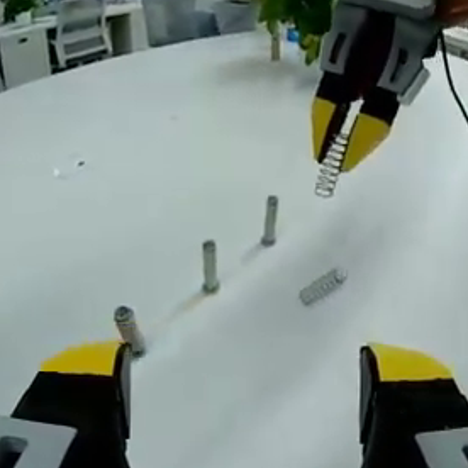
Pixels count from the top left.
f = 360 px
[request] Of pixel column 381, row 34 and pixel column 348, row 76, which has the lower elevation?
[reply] pixel column 348, row 76
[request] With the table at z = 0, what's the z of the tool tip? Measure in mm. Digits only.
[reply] 153
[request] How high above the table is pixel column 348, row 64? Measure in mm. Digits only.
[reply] 206
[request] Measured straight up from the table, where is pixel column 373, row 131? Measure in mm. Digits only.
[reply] 169
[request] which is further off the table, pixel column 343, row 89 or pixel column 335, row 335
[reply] pixel column 343, row 89
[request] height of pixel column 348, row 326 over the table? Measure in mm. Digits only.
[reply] 0
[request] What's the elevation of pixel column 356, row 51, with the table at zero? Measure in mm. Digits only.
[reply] 215
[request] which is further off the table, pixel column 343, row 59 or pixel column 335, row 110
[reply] pixel column 343, row 59
